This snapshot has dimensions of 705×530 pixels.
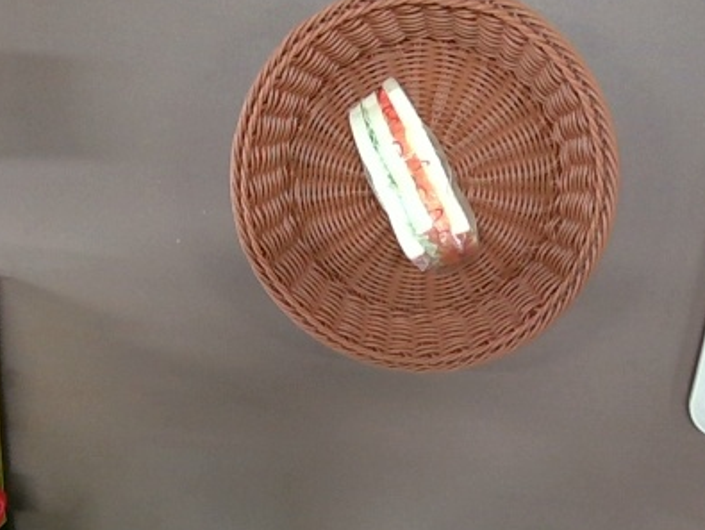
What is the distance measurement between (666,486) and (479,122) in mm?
378

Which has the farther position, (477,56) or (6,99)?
(6,99)

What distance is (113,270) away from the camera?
25.01 inches

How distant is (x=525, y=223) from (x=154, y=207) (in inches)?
12.52

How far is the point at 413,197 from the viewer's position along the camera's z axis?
480 millimetres

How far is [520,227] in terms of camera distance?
1.865 feet

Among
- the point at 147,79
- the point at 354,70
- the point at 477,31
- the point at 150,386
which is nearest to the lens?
the point at 477,31

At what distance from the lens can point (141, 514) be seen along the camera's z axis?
69.1cm

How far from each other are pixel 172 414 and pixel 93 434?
8.4cm

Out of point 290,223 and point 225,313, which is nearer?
point 290,223

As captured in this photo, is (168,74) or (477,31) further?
(168,74)

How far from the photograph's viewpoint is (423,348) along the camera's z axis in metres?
0.570

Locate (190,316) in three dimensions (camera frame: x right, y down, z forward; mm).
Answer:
(-146, 48, 636)

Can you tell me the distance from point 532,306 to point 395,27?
23.7cm

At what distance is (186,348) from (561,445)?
0.358 m

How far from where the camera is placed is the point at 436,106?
1.798 ft

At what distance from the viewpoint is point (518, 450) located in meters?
0.625

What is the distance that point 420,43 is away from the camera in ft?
1.795

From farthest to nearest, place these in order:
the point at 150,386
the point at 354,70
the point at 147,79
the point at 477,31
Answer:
1. the point at 150,386
2. the point at 147,79
3. the point at 354,70
4. the point at 477,31

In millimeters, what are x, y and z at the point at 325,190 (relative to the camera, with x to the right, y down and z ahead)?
(-21, -61, 582)

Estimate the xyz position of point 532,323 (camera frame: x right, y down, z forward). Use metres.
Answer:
(0.143, 0.047, 0.539)

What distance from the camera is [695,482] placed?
0.610 metres

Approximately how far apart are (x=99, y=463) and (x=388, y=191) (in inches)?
16.37
